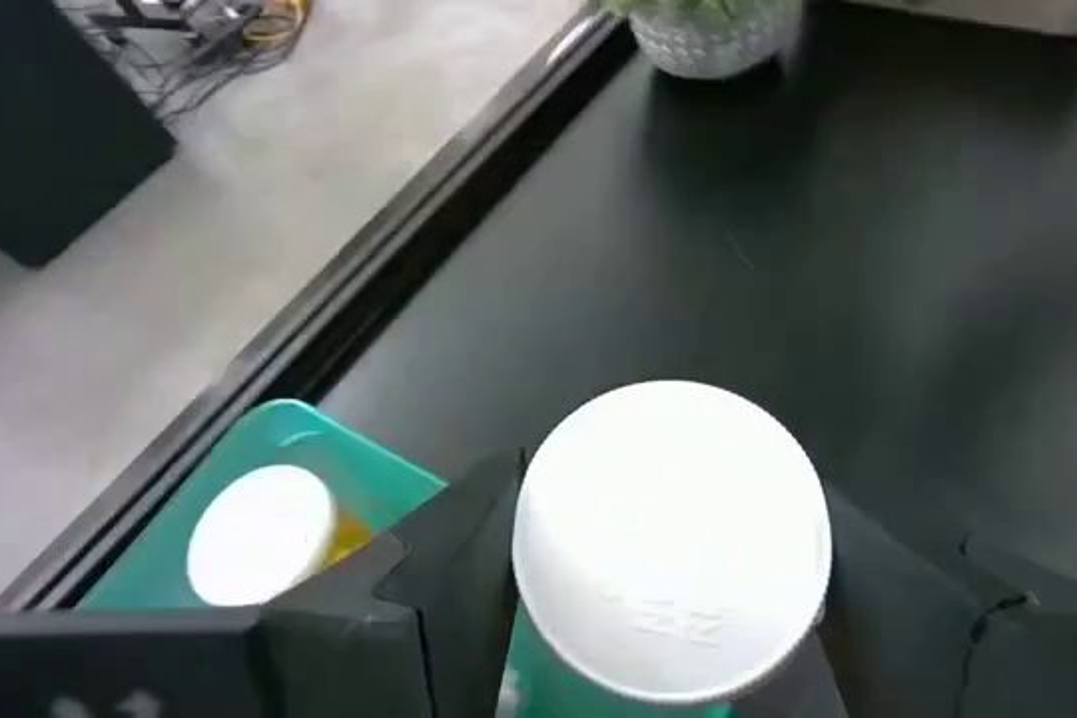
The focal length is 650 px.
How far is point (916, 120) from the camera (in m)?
0.327
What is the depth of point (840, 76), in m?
0.358
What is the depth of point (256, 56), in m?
2.319
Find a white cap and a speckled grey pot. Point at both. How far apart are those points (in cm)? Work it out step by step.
White cap: pixel (671, 519), depth ≈ 8.8 cm
Speckled grey pot: pixel (703, 46), depth ≈ 34.7 cm
Difference across the image ≈ 19.8 cm
Depth difference = 34.7 - 8.8 = 25.9 cm
Straight-line distance = sqrt(difference across the image^2 + depth difference^2) = sqrt(19.8^2 + 25.9^2) = 32.6 cm
